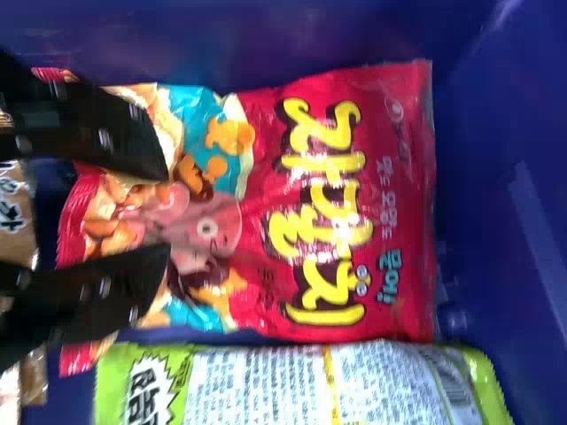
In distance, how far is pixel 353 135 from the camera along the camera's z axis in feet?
0.665

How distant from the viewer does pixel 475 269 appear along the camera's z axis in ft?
0.717

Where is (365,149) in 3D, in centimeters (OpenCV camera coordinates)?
(4.5, -3.6, 20.3)

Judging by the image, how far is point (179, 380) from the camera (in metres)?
0.190

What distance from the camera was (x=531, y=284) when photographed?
0.180 meters

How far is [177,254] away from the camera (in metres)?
0.190

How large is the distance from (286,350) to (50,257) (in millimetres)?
152

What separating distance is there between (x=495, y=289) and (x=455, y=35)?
0.492 ft

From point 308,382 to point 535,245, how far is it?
13.6cm

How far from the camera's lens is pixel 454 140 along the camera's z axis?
0.230m

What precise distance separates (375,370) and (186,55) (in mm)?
197

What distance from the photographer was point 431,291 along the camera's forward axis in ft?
0.732

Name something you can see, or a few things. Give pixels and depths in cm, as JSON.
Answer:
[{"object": "red snack bag", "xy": [355, 213], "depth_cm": 19.7}, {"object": "green-and-white bag", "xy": [302, 386], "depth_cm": 17.8}]

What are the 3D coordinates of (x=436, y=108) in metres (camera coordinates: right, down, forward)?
(0.105, -0.072, 0.244)

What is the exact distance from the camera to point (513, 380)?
7.71 inches

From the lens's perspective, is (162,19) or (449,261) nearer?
(162,19)
